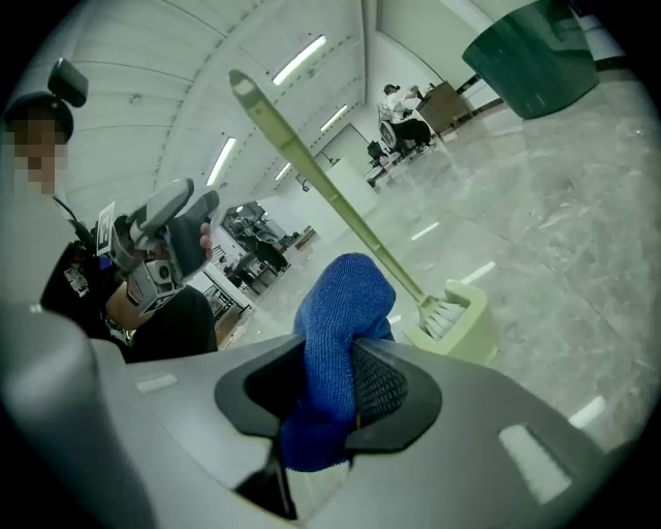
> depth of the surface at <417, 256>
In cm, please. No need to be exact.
Maybe 43 centimeters.
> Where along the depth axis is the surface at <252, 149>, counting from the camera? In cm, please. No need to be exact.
Depth: 323 centimeters.
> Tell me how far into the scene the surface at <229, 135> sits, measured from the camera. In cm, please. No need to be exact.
Its depth is about 231 centimeters.
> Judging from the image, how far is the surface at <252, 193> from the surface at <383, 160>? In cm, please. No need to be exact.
Looks like 445 centimeters.
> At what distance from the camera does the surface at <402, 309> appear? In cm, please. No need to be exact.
Roughly 33 centimeters from the viewpoint.
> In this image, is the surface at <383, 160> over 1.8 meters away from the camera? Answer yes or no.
Yes
